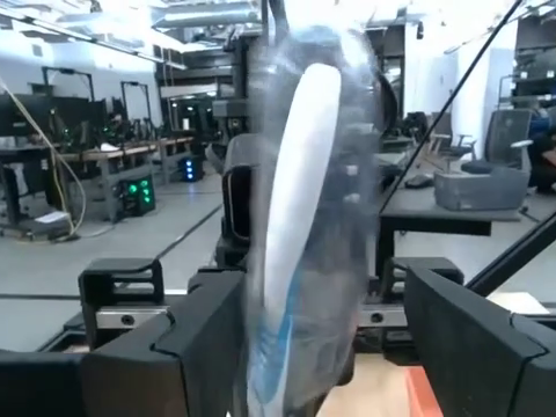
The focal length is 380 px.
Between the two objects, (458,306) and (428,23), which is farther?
(428,23)

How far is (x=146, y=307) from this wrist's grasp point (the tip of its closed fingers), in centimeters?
11.0

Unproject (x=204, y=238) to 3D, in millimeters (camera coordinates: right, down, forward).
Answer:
(-722, 292, 3725)

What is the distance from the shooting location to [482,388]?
0.225 feet

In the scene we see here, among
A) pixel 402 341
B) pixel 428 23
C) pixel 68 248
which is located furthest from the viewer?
pixel 428 23

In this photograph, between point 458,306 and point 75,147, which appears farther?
point 75,147

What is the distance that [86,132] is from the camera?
4.56 m

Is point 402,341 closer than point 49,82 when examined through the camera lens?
Yes

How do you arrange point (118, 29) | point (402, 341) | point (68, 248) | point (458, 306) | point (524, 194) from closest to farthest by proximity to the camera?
point (458, 306), point (402, 341), point (524, 194), point (68, 248), point (118, 29)

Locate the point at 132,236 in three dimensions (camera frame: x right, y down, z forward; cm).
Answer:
(-149.7, 29.4, 390.6)

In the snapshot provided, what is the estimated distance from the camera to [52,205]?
435.7cm

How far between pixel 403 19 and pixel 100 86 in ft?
13.35

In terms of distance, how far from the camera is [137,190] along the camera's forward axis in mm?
4614

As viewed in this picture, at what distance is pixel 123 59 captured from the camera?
17.142 feet

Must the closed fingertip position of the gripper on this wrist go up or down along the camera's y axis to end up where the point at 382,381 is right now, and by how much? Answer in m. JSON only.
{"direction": "down", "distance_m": 0.185}

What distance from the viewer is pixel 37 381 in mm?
37

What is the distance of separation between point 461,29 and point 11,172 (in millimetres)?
5427

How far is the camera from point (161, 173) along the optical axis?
5.62 meters

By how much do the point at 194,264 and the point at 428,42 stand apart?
3.88m

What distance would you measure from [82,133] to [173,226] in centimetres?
160.8

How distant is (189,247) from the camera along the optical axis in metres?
3.51

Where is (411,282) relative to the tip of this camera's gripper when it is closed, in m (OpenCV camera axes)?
(0.022, -0.001, -0.011)

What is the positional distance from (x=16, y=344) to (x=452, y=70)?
5.07 metres

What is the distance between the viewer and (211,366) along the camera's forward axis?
75 mm

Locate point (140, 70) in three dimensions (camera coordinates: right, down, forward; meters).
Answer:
(-1.927, -1.947, 5.329)

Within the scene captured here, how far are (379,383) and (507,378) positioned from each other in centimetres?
41.9

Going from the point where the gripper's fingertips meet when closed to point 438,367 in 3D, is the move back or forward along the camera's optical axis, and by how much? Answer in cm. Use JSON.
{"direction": "back", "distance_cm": 2.4}
